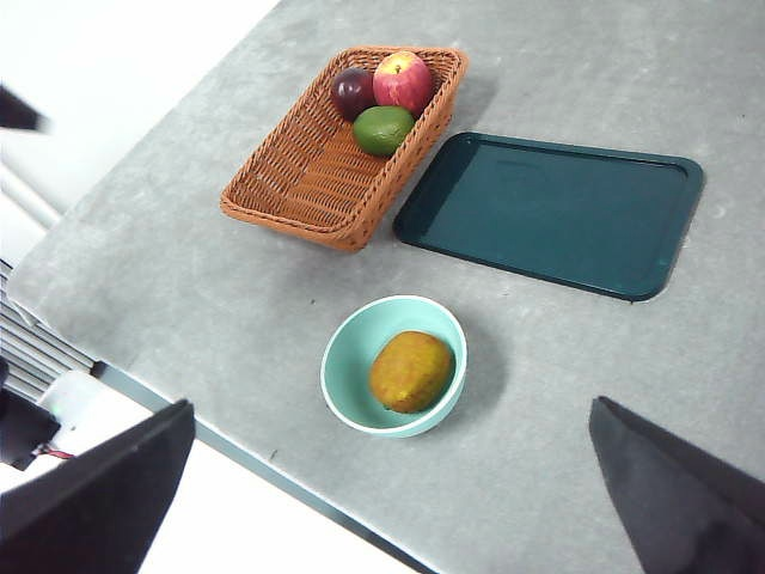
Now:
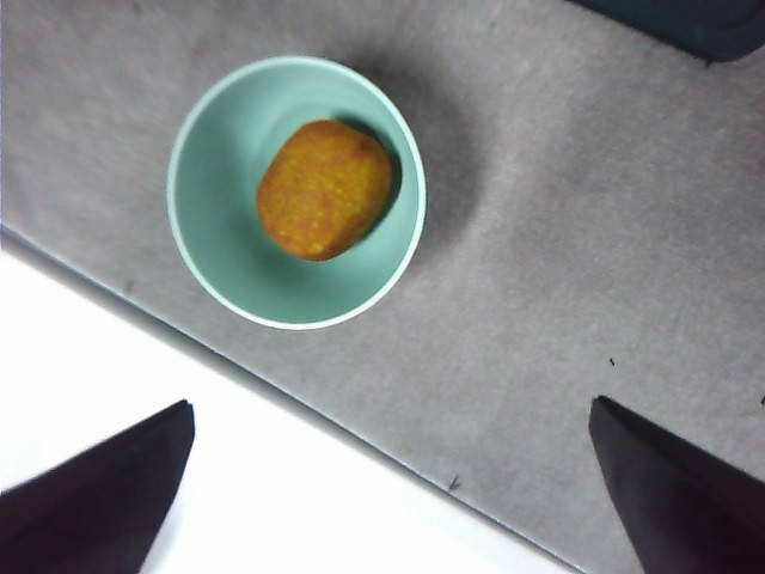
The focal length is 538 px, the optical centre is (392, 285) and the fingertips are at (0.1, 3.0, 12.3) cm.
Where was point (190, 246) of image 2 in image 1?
[329, 392]
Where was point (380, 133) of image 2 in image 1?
[443, 340]
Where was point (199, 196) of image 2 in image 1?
[337, 372]
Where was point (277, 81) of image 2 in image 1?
[388, 312]
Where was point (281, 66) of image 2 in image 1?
[391, 300]
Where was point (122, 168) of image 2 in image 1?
[286, 380]
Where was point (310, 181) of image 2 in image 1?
[401, 354]
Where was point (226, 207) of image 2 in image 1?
[349, 383]
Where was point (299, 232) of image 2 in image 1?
[393, 384]
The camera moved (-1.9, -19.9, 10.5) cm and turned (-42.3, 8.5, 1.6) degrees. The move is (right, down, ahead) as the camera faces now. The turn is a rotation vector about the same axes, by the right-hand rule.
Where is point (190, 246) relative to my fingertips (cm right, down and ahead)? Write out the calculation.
Same point in image 1: (329, 392)
Lens distortion: small
Without the rotation = (329, 392) rotated by (42.3, -8.5, -1.6) degrees = (224, -40)
Parallax in y = -40 − 246 = -286 px
Pixels from centre = -40 − 285 = -325 px
Depth = (focal length × move down − pixels from centre × move ahead) ÷ parallax = (538 × (-19.9) − (-325) × 10.5) ÷ (-286) = (-10706.2 − (-3412.5)) ÷ (-286) = -7293.7 ÷ (-286) = 25.5 cm
Right of the camera = (x − centre x) × depth ÷ focal length = (190 − 392) × 25.5 ÷ 538 = -9.6 cm
Down from the camera = (y − centre y) × depth ÷ focal length = (246 − 285) × 25.5 ÷ 538 = -1.8 cm
From the fingertips = (right, down, depth) − fingertips = (-9.6, -1.8, 25.5) − (0.1, 3.0, 12.3) = (-9.7, -4.8, 13.2) cm
If I closed now, would that point be between the fingertips? no
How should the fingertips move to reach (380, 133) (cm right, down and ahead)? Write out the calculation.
Same point in image 1: (443, 340)
Lens distortion: small
Without the rotation = (443, 340) rotated by (42.3, -8.5, -1.6) degrees = (356, -113)
Parallax in y = -113 − 133 = -246 px
Pixels from centre = -113 − 285 = -398 px
Depth = (focal length × move down − pixels from centre × move ahead) ÷ parallax = (538 × (-19.9) − (-398) × 10.5) ÷ (-246) = (-10706.2 − (-4179)) ÷ (-246) = -6527.2 ÷ (-246) = 26.5 cm
Right of the camera = (x − centre x) × depth ÷ focal length = (380 − 392) × 26.5 ÷ 538 = -0.6 cm
Down from the camera = (y − centre y) × depth ÷ focal length = (133 − 285) × 26.5 ÷ 538 = -7.5 cm
From the fingertips = (right, down, depth) − fingertips = (-0.6, -7.5, 26.5) − (0.1, 3.0, 12.3) = (-0.7, -10.5, 14.2) cm
If I closed now, would that point be between the fingertips? no
